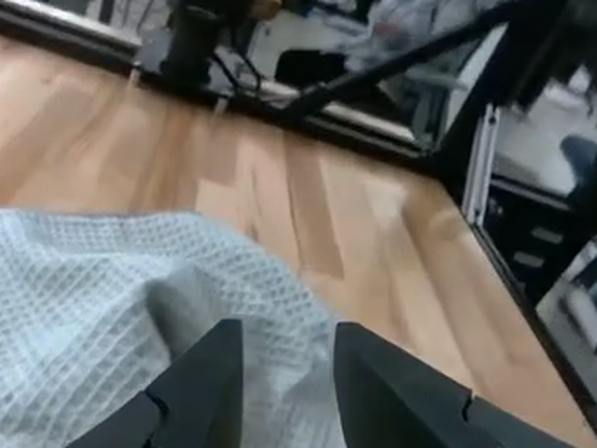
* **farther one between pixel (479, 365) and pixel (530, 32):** Pixel (530, 32)
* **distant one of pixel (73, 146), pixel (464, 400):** Pixel (73, 146)
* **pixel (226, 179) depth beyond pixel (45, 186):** 117 millimeters
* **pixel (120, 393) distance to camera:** 234 millimeters
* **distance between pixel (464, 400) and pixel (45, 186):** 391 millimeters
